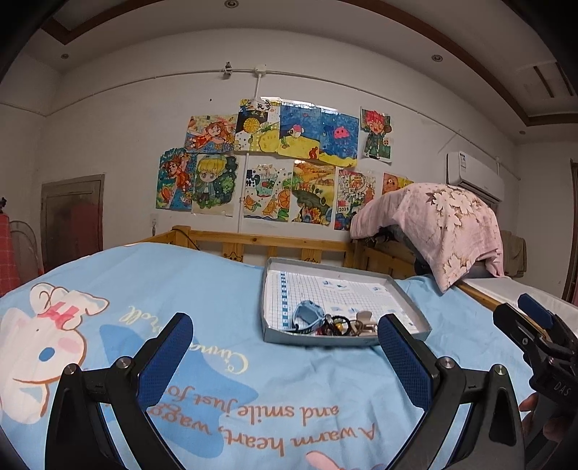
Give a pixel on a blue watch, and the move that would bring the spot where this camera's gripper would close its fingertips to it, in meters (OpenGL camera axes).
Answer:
[307, 315], offset (0.039, -0.077, -0.254)

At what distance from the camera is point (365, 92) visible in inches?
45.33

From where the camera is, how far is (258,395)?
0.232 meters

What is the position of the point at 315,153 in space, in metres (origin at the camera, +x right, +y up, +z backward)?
(0.177, 0.579, -1.217)

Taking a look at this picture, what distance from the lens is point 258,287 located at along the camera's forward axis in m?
0.452

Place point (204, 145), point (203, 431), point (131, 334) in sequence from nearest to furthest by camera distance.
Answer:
point (203, 431) → point (131, 334) → point (204, 145)

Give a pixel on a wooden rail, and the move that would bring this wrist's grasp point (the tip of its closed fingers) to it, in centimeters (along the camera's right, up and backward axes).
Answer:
(267, 242), offset (-9.9, 8.7, -111.7)

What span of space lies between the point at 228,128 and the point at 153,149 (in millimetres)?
492

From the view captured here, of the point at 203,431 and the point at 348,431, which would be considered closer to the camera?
the point at 203,431

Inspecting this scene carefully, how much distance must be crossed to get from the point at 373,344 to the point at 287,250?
37.18 inches

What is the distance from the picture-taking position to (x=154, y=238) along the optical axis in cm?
89.9

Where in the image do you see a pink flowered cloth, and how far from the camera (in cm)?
[444, 224], 58.0 cm

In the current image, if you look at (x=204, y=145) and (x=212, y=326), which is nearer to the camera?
(x=212, y=326)

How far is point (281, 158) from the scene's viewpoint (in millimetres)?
1204

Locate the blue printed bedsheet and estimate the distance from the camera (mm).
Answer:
[217, 289], 398 mm

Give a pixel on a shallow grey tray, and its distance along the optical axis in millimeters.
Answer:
(413, 310), 455 millimeters

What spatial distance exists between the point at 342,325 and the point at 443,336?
0.228 meters

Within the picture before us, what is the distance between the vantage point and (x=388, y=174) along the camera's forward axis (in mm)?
1288

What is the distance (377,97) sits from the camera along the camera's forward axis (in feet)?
3.819

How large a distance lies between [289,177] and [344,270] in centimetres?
81.7

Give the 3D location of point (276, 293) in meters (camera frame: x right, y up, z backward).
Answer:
(-0.018, -0.087, -0.469)

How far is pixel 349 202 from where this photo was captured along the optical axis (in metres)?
1.299
